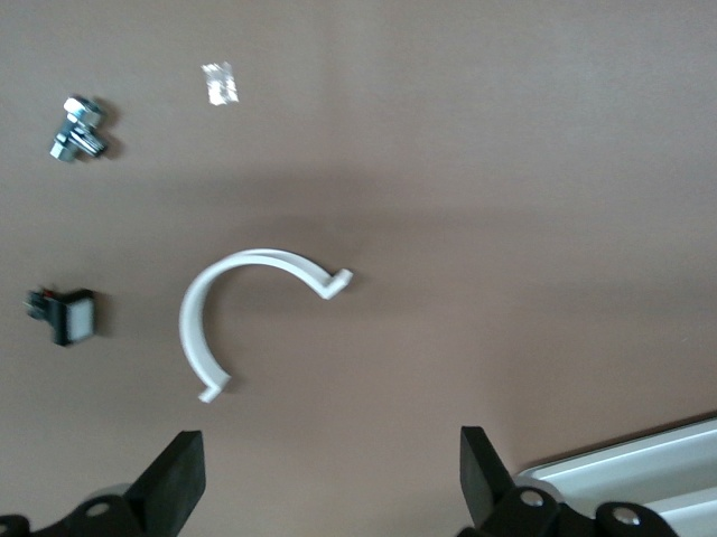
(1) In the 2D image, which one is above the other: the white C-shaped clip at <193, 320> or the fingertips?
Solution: In the 2D image, the white C-shaped clip at <193, 320> is above the fingertips.
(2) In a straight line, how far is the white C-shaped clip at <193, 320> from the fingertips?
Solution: 29.1 cm in a straight line.
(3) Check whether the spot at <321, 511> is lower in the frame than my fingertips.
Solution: Yes.
